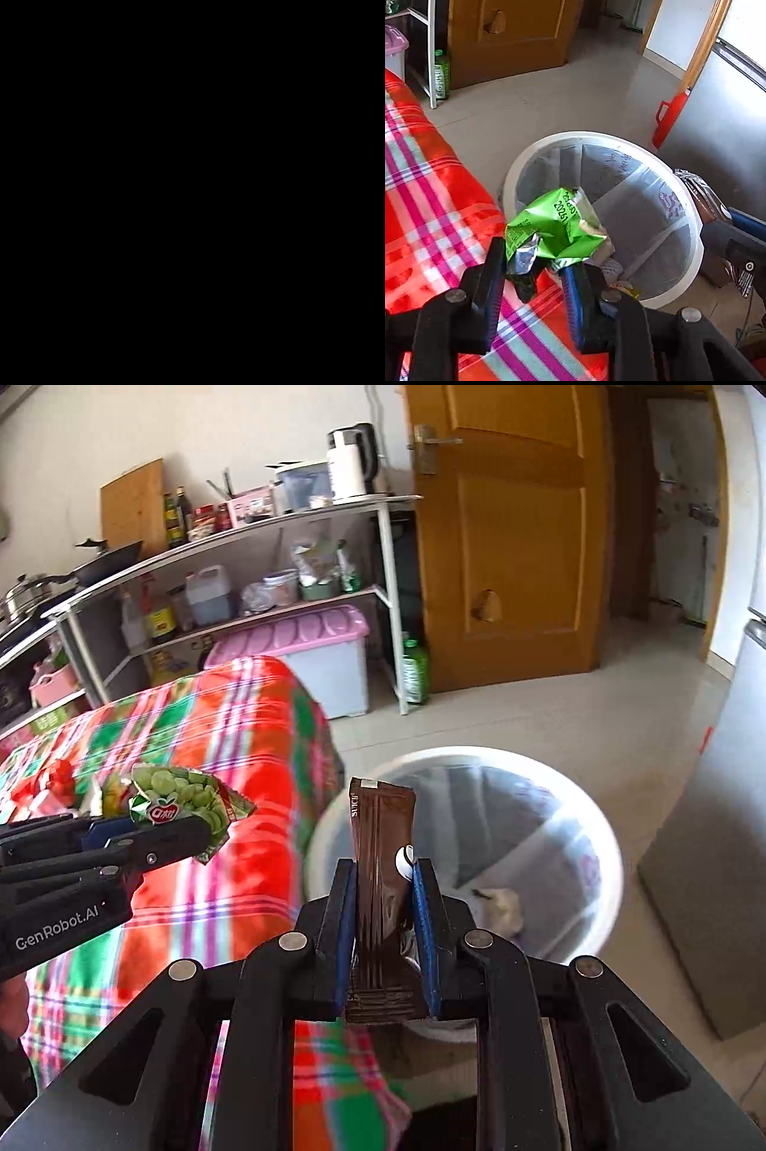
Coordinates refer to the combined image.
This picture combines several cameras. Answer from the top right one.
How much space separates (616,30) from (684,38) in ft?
3.475

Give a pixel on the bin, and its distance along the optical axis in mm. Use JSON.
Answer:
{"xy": [606, 141], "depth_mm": 366}

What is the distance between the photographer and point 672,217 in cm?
35.2

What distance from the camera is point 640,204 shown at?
0.392 meters

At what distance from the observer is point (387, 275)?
130 millimetres

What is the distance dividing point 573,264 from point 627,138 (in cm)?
120.5

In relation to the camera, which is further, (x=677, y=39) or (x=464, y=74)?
(x=677, y=39)

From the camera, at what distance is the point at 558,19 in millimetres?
1248

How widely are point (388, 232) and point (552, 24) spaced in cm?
143.5

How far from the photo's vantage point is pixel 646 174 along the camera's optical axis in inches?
14.72

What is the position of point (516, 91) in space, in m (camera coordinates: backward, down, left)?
(-1.235, -0.488, 0.279)

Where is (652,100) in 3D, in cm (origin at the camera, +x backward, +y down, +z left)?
(-163.5, -57.2, -51.4)

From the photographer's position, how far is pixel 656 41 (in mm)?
2106

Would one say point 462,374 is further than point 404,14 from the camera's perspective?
No

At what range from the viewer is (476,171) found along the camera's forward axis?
2.826 ft

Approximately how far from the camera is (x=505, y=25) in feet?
3.450

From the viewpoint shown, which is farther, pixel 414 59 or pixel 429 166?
pixel 414 59

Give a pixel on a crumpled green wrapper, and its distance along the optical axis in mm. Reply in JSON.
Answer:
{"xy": [558, 224], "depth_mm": 93}

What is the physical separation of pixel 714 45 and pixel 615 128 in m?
0.764
